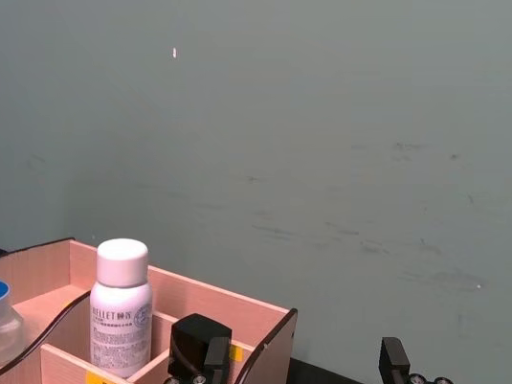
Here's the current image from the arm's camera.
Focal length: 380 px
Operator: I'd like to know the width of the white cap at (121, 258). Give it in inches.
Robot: Approx. 1.4 inches.
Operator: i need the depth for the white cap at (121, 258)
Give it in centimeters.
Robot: Approx. 26.7 centimeters.
